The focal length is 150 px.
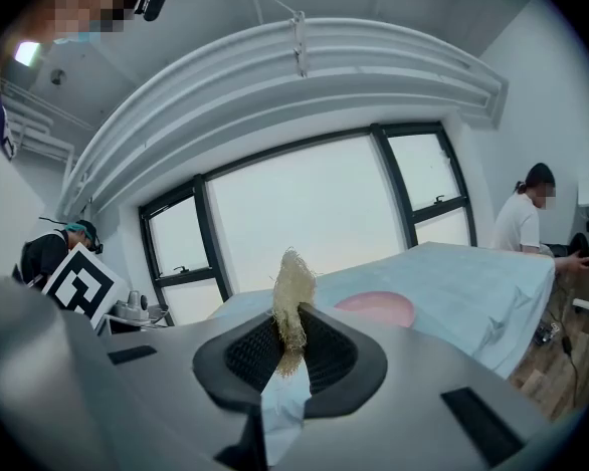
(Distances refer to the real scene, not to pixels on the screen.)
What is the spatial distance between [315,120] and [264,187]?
67.7 cm

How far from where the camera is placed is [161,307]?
0.938m

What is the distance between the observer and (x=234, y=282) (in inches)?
51.41

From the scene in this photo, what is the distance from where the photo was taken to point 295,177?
4.079 ft

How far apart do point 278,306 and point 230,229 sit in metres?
1.329

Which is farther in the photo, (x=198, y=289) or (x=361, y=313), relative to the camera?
(x=198, y=289)

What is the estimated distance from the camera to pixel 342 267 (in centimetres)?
123.7

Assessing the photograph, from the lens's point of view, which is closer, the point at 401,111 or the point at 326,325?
the point at 326,325

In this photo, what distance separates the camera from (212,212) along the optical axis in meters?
1.274

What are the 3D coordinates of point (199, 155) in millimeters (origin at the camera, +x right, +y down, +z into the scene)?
(-705, -591, 922)

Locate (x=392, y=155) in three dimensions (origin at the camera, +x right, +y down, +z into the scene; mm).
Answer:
(860, -695, 1084)

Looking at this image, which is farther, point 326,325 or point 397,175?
point 397,175

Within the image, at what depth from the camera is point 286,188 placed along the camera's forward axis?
125.1 cm

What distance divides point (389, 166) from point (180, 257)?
2138mm

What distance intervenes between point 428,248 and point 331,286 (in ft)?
2.121

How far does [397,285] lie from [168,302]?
204.6 centimetres

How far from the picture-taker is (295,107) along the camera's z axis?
0.869m

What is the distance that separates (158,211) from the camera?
127.6 centimetres

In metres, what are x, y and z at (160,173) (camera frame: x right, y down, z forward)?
(-1.114, -0.506, 0.944)

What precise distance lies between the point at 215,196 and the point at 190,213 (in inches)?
11.97

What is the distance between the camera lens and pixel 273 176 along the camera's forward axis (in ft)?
4.117

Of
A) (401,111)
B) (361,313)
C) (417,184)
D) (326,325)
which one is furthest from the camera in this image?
(417,184)

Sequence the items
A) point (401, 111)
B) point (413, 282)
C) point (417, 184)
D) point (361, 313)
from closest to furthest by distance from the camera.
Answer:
point (361, 313)
point (413, 282)
point (401, 111)
point (417, 184)
